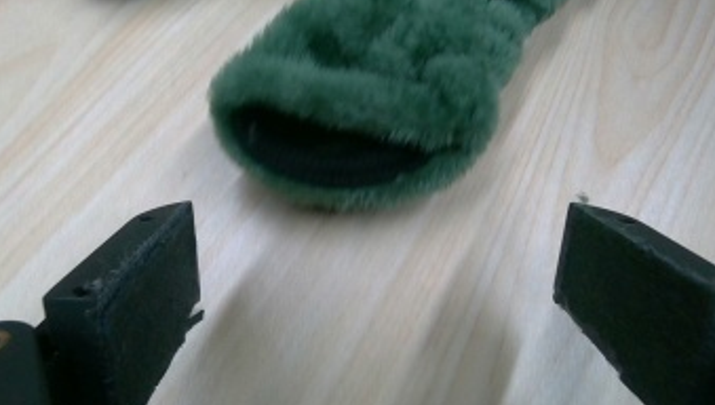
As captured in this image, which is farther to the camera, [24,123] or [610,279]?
[24,123]

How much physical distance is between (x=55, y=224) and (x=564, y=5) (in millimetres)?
178

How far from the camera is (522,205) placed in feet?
0.43

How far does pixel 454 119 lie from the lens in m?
0.11

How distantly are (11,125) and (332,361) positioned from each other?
115 millimetres

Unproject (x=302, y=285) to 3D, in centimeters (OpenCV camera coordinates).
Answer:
(-1.4, 2.1, 11.7)

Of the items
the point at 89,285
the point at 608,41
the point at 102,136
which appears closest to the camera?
the point at 89,285

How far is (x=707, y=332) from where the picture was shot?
0.06 meters

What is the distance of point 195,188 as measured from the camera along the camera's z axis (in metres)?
0.13

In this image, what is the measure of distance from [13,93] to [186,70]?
0.171ft

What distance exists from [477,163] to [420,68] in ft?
0.13

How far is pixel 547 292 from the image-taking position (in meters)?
0.12

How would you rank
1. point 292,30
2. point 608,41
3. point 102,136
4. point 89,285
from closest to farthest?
point 89,285, point 292,30, point 102,136, point 608,41

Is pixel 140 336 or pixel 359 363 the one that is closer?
pixel 140 336

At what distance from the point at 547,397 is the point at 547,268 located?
32 millimetres

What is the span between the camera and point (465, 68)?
0.11m

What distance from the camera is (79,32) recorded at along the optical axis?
0.14 meters

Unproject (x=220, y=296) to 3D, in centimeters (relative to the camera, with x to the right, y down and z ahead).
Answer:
(-3.5, 2.4, 11.5)

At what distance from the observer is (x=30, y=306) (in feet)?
0.36

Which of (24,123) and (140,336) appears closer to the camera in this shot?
(140,336)

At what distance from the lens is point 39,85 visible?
0.446ft

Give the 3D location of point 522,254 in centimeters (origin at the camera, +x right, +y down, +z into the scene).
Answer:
(4.4, 1.4, 12.5)

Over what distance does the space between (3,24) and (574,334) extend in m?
0.20
